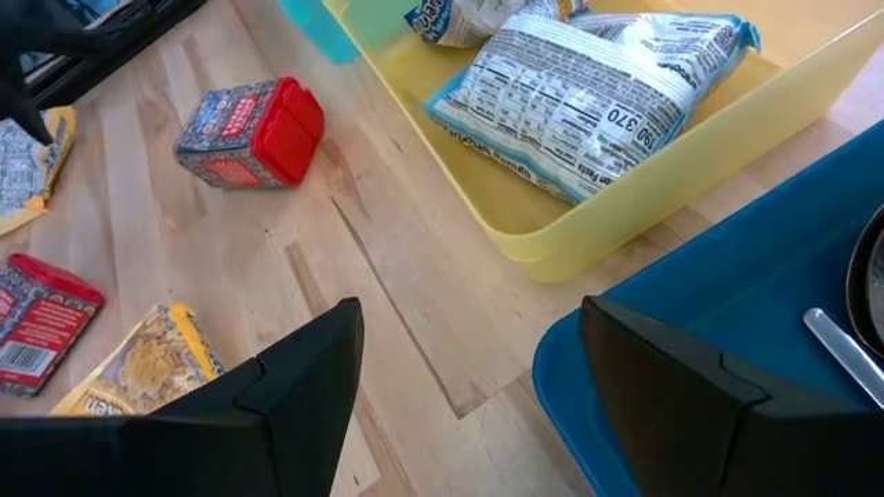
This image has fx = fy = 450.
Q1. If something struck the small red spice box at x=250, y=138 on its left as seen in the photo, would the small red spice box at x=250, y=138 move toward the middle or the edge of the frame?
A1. the middle

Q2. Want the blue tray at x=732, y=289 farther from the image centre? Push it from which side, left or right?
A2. left

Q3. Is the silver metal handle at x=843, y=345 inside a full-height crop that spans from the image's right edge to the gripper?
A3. yes

